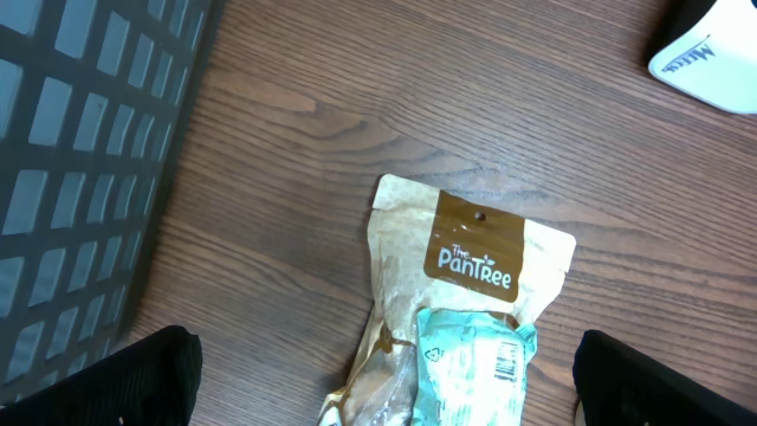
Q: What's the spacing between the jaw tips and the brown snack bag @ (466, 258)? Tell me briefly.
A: About 17.4 cm.
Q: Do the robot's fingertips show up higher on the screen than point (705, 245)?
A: No.
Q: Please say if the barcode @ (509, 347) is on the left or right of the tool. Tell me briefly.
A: From what I can see, right.
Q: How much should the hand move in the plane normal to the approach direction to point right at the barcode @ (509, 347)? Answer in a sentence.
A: The in-plane displacement from the gripper axis to the barcode @ (509, 347) amounts to 8.1 cm to the right and 10.7 cm down.
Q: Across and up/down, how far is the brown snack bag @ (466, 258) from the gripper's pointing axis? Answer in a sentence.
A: Go 5.9 cm to the right and 6.8 cm down.
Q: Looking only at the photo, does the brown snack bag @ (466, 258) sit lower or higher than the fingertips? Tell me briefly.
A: In the photo, the brown snack bag @ (466, 258) appears higher than the fingertips.
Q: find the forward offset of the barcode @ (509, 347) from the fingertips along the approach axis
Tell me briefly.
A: Still 10.7 cm.
